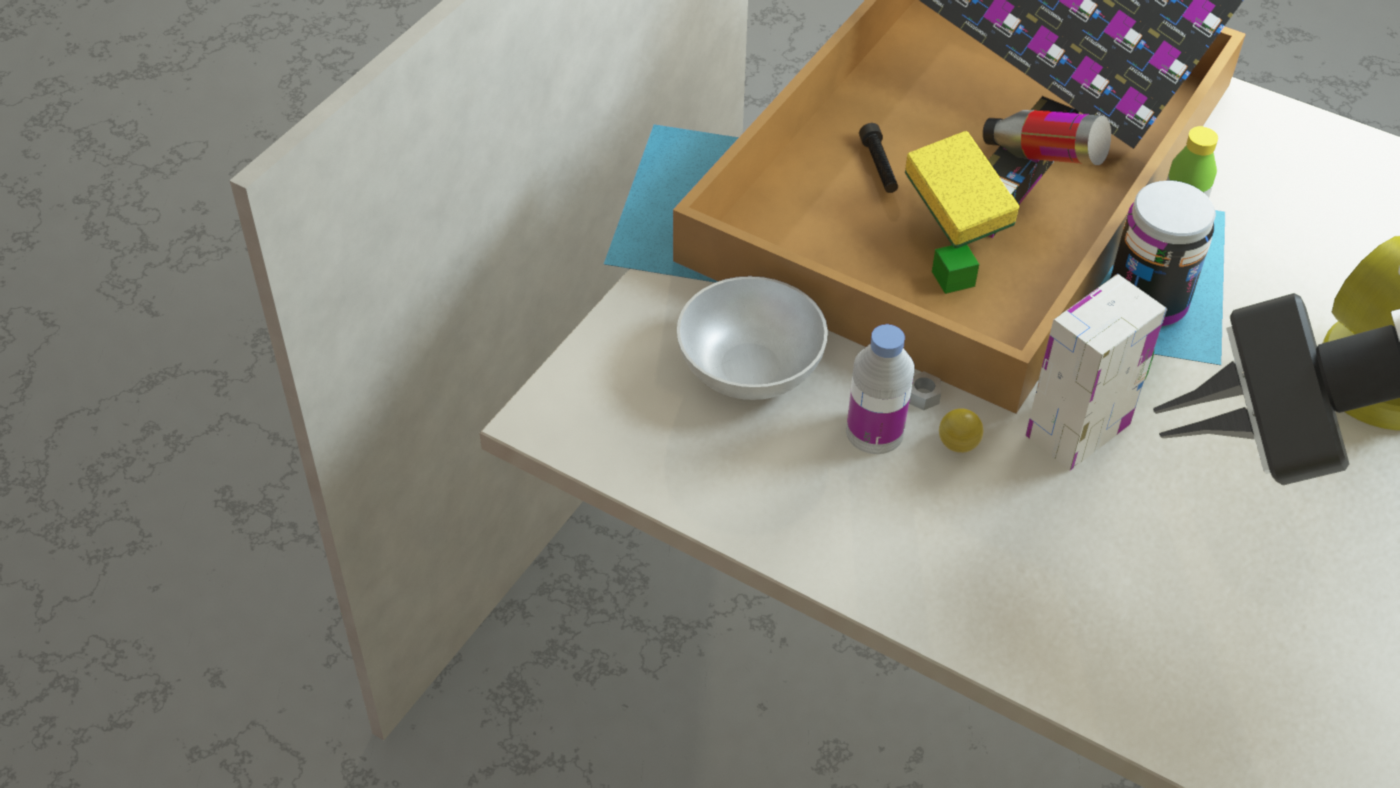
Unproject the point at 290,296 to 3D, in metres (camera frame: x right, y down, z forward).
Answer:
(-0.411, -0.098, 1.742)

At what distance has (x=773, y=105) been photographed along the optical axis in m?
1.902

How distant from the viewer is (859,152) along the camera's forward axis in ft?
6.434

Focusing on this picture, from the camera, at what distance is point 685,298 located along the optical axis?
1814mm

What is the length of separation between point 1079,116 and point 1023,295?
0.654 ft

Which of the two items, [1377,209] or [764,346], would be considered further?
[1377,209]

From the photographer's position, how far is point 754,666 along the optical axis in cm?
246.1

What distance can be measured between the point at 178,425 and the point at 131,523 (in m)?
0.195

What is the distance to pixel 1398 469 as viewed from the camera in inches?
65.98

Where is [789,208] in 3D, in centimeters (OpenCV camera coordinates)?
(9.8, -20.3, 189.9)

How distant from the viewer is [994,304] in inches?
71.18

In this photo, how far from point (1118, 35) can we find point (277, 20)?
6.630ft

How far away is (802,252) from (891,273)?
98 mm

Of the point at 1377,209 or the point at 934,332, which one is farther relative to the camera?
the point at 1377,209

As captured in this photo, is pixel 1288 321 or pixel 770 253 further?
pixel 770 253

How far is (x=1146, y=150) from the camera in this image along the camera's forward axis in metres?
1.969

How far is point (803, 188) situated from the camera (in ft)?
6.301

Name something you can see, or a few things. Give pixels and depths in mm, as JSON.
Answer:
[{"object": "box", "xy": [1094, 371], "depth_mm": 1563}, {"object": "bottle", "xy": [1051, 136], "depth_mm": 1836}]
